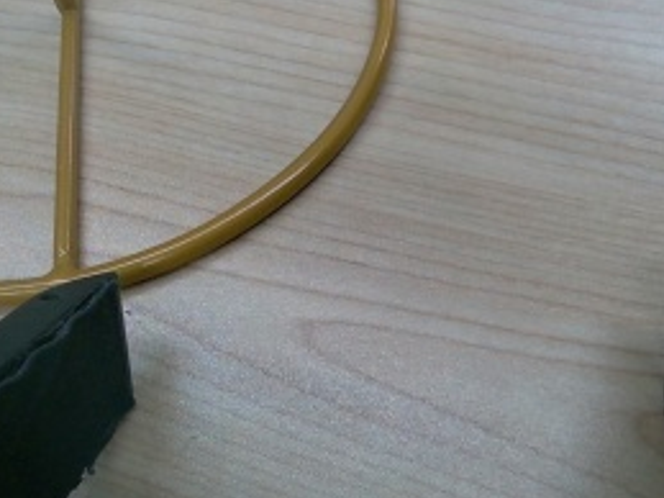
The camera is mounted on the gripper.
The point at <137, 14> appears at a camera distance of 14.1 cm.
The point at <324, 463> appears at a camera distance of 9.3 cm.
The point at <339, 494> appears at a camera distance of 9.1 cm.
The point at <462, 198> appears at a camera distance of 11.6 cm.
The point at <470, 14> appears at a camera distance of 14.1 cm.
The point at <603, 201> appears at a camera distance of 11.5 cm.
